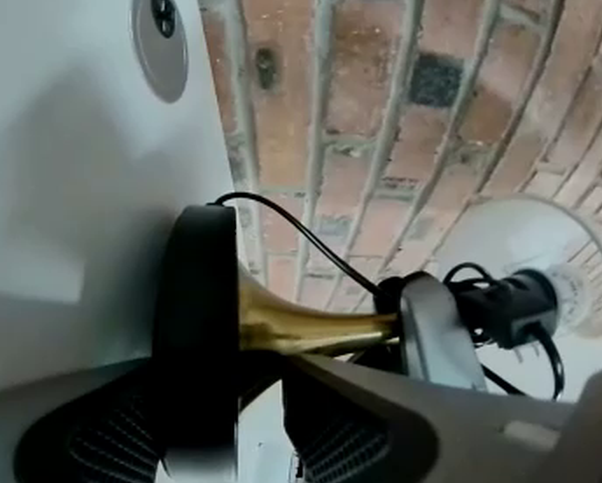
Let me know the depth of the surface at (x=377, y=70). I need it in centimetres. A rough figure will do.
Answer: Somewhere near 18 cm.
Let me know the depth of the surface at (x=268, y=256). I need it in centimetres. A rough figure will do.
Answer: Somewhere near 38 cm.
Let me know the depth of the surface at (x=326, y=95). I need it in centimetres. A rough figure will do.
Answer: Somewhere near 19 cm.
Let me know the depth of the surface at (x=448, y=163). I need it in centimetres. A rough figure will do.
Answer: Somewhere near 25 cm.
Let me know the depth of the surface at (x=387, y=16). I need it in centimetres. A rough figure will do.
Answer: Somewhere near 15 cm.
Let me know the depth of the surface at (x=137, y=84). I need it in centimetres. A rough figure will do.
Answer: Somewhere near 8 cm.
